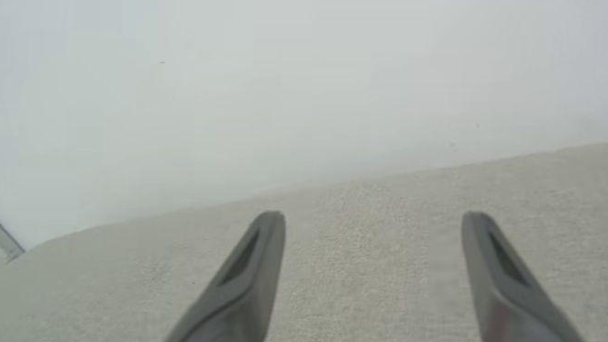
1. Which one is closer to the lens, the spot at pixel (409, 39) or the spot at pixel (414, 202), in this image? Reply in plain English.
That would be the spot at pixel (414, 202).
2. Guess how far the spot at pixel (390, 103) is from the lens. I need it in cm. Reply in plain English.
61.0 cm, roughly.
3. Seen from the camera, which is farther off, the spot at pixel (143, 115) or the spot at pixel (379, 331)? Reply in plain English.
That's the spot at pixel (143, 115).
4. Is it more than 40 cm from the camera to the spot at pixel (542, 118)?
yes
